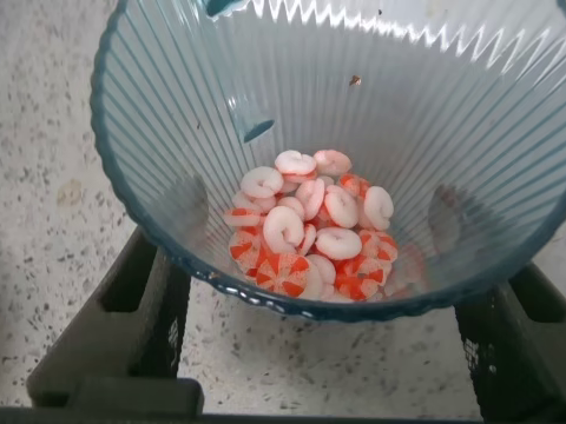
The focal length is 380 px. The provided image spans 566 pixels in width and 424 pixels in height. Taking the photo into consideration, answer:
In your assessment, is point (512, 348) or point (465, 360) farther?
point (465, 360)

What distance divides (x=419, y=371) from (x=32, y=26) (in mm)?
275

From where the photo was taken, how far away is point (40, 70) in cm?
21.2

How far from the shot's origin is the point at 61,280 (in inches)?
6.67

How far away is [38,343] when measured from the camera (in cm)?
16.0

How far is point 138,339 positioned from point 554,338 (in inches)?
3.15

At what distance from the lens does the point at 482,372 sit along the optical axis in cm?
8.8

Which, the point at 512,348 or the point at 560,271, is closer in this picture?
the point at 512,348

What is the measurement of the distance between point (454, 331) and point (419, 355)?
0.018m

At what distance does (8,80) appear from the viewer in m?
0.211

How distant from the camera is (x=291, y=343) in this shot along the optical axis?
0.157m

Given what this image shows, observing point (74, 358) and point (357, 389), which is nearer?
point (74, 358)

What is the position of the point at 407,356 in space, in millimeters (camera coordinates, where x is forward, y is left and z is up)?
(153, -50, -59)

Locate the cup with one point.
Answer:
(443,106)

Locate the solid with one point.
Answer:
(317, 230)

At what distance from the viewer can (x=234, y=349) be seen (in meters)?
0.157

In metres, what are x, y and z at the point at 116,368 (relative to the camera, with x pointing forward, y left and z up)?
(0.067, 0.029, -0.027)

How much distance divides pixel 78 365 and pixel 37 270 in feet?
0.424

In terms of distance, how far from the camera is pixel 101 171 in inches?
7.43
